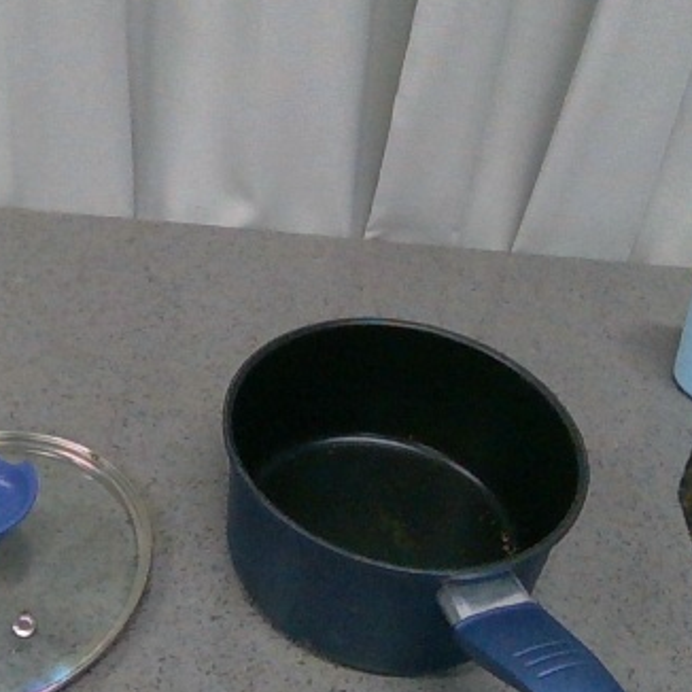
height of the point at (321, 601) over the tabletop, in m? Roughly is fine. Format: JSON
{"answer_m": 0.05}
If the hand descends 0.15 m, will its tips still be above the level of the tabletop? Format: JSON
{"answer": true}
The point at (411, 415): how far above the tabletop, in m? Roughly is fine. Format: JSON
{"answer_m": 0.03}
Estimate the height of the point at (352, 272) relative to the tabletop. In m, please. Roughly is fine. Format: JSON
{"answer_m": 0.00}
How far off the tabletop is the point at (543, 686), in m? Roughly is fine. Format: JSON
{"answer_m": 0.09}
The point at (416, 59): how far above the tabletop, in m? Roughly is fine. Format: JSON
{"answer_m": 0.17}
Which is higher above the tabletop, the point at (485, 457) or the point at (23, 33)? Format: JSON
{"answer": "point at (23, 33)"}
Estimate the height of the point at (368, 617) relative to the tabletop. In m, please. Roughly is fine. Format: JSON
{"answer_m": 0.05}
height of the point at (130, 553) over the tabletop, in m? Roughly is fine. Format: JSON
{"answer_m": 0.00}
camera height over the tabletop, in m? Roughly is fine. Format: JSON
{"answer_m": 0.35}
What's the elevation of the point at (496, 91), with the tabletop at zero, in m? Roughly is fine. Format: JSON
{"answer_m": 0.14}
